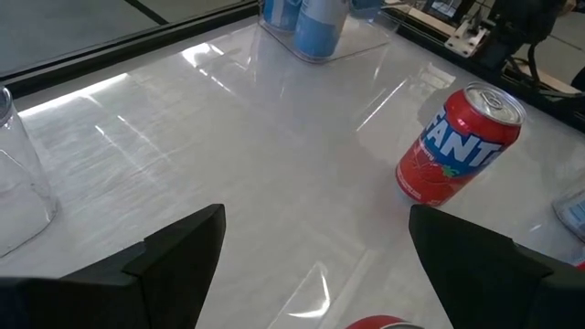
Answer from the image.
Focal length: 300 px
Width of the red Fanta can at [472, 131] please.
About 6 cm
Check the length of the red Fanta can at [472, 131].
About 13 cm
